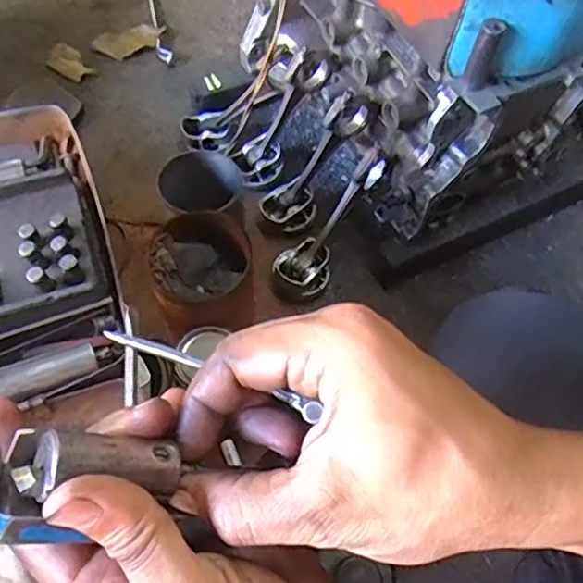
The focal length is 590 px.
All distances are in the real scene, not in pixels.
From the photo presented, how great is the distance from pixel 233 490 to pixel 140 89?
0.877 m

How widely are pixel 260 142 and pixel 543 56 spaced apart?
0.388 m

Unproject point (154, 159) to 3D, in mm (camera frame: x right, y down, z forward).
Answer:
(-205, -197, 875)

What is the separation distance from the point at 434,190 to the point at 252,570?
553 mm

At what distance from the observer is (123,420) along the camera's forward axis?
8.00 inches

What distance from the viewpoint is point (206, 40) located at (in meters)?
1.009

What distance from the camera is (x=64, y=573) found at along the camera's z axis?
0.195 m

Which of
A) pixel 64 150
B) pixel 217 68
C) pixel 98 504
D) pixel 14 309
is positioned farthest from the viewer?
pixel 217 68

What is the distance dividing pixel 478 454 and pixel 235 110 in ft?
2.449

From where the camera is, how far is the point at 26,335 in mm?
339

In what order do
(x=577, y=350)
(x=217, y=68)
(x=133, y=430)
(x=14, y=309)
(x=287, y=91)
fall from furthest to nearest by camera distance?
(x=217, y=68), (x=287, y=91), (x=577, y=350), (x=14, y=309), (x=133, y=430)

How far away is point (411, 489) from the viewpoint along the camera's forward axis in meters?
0.182

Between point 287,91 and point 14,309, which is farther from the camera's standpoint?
point 287,91

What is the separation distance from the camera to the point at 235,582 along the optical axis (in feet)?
0.610

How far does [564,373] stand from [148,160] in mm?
690

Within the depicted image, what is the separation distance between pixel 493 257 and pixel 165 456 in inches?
27.24

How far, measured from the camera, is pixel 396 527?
182 mm

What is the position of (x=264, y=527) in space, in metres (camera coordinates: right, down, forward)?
(-0.009, 0.075, 0.187)

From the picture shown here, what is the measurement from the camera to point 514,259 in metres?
0.815

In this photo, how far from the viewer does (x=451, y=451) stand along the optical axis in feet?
0.602

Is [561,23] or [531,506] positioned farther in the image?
[561,23]

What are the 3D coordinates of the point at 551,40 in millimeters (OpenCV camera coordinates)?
(250, -242, 566)

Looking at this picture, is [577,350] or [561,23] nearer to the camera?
[577,350]
